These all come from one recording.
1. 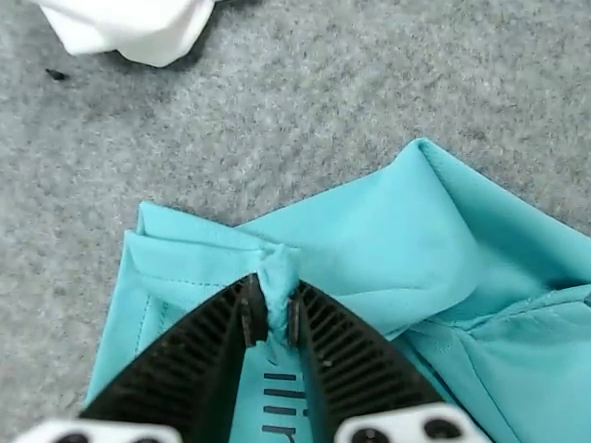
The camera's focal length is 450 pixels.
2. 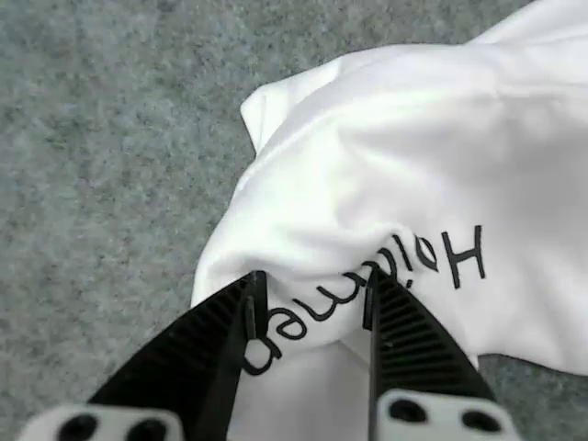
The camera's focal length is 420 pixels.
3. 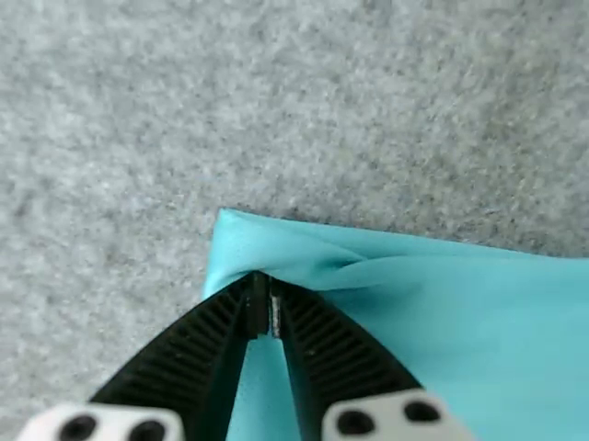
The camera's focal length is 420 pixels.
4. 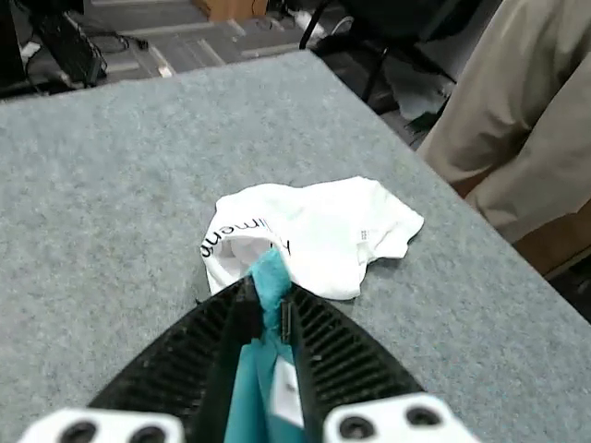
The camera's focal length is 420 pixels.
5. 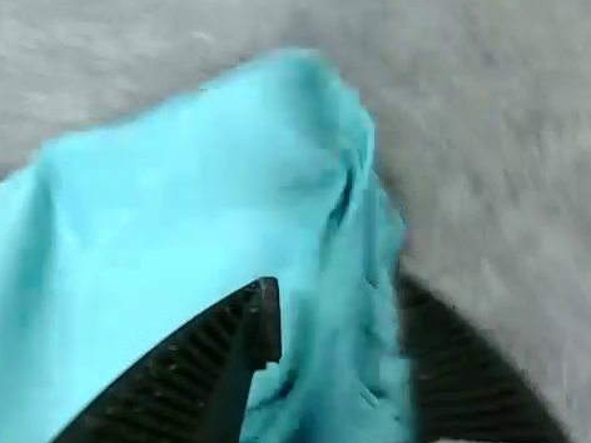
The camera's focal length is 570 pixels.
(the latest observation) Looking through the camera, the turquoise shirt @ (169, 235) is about 0.167 m away.
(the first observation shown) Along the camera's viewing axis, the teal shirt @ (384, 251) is 0.157 m out.
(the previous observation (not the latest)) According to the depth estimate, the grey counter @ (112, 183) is 0.430 m from the camera.
